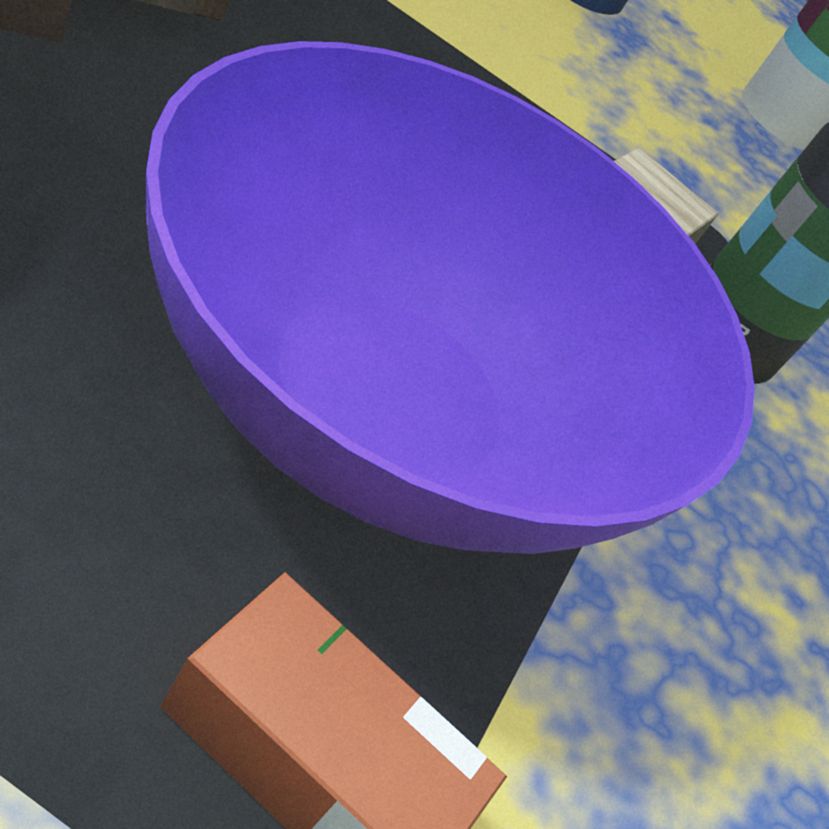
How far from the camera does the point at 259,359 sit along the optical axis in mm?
372

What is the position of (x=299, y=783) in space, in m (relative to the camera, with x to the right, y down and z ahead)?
(-0.027, 0.086, 0.269)

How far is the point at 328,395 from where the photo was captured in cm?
37.7

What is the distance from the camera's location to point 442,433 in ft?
1.270

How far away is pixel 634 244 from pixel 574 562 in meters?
0.119

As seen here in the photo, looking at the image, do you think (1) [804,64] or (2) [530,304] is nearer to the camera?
(2) [530,304]

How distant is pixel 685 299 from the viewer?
0.404m

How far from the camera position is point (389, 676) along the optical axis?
0.952 ft

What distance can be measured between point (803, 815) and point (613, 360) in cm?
16.0

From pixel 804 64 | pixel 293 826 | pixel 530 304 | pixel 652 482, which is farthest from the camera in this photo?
pixel 804 64

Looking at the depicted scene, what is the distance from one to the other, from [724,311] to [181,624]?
8.07 inches

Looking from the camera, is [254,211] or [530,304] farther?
[530,304]

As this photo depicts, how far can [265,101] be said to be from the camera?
384 mm

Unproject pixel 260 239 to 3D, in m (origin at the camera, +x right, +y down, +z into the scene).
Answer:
(-0.052, -0.059, 0.394)

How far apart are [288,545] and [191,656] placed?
0.070 metres

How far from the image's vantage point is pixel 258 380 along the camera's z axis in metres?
0.280

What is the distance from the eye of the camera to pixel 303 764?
266 mm
